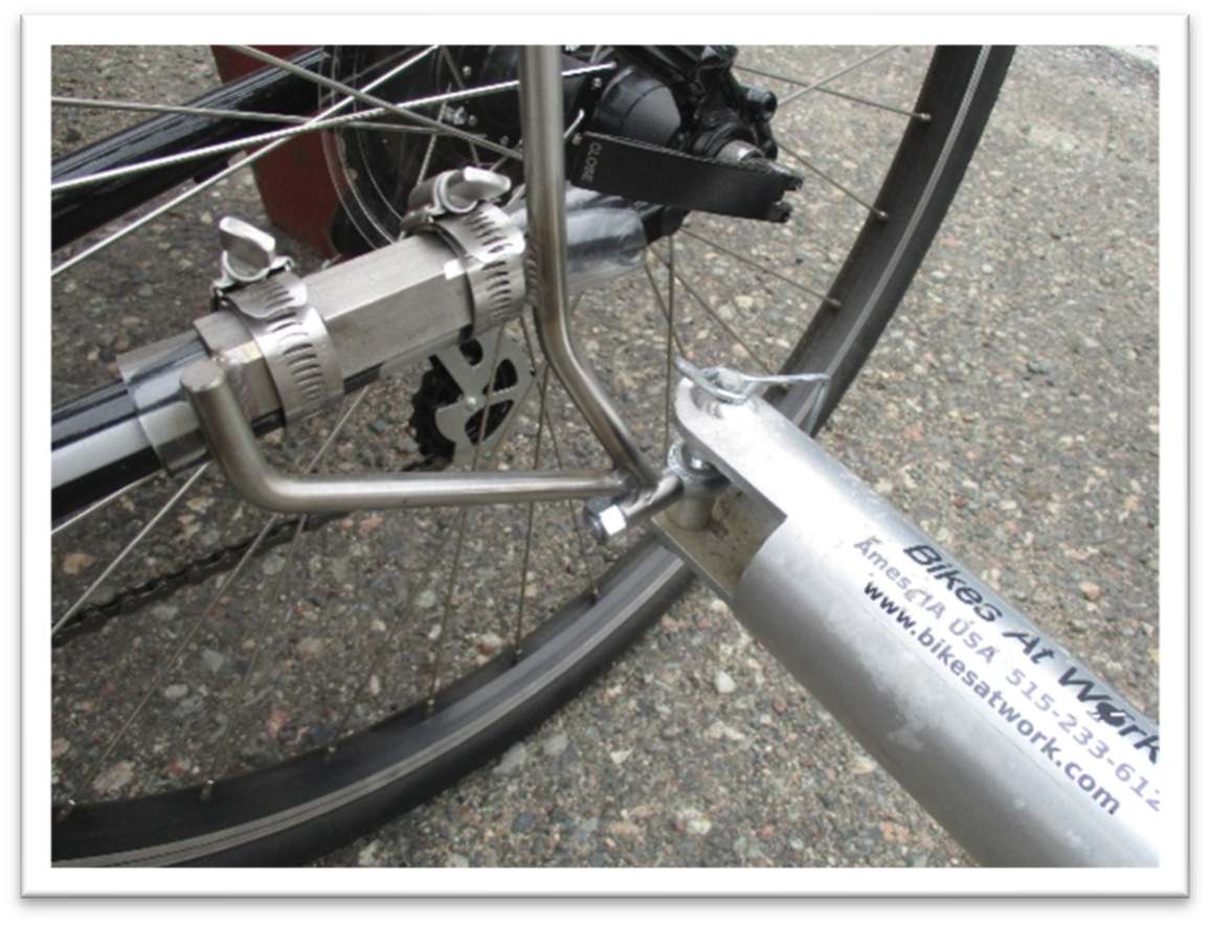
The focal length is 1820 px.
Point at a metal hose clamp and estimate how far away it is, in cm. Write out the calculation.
Pixel: (474, 239)
Opposite edges: (443, 172), (513, 317)
Apparent size = √((513 − 443)² + (317 − 172)²) = 161 px
True size ≈ 5.5 cm
Distance from the camera = focal length × true size / apparent size = 1820 × 5.5 / 161 = 62.2 cm
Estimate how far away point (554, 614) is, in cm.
91.6
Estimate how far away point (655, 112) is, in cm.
71.0
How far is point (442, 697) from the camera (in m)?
0.864
